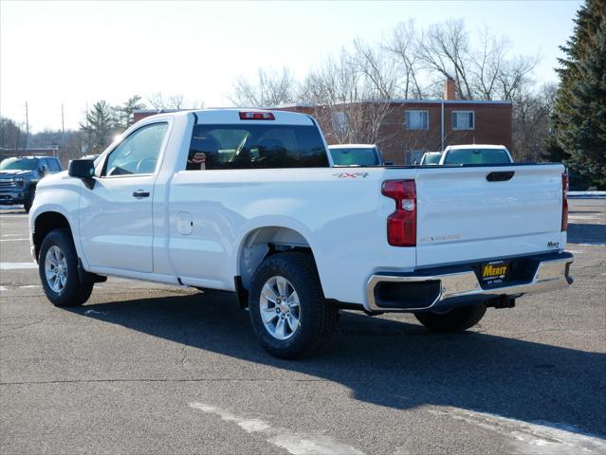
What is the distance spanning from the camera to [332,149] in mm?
18375

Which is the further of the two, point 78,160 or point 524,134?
point 524,134

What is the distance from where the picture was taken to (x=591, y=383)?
621cm

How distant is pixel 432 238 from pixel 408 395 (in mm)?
1130

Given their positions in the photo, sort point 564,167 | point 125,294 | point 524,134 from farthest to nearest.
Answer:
point 524,134 > point 125,294 > point 564,167

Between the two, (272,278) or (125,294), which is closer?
(272,278)

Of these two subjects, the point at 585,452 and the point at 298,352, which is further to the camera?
the point at 298,352

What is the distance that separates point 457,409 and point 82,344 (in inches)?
141

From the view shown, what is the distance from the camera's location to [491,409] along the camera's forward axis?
18.4 ft

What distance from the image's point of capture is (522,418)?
5.39 metres

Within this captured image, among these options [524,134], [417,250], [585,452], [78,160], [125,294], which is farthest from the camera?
[524,134]

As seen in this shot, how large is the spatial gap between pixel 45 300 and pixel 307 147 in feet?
11.8

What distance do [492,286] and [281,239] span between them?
182cm

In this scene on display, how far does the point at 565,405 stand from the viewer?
5668mm

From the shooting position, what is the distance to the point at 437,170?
244 inches

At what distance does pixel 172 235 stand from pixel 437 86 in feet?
235

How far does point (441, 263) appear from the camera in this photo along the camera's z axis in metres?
6.29

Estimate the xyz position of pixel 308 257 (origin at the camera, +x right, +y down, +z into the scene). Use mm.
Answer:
(46, 242, 7020)

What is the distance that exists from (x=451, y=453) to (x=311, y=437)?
0.82 m

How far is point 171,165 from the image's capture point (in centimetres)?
816

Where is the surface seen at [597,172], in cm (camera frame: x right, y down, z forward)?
(1550, -287, 4559)

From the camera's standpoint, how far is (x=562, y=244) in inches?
286

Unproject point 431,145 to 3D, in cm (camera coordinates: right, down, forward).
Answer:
(806, -512, 5419)
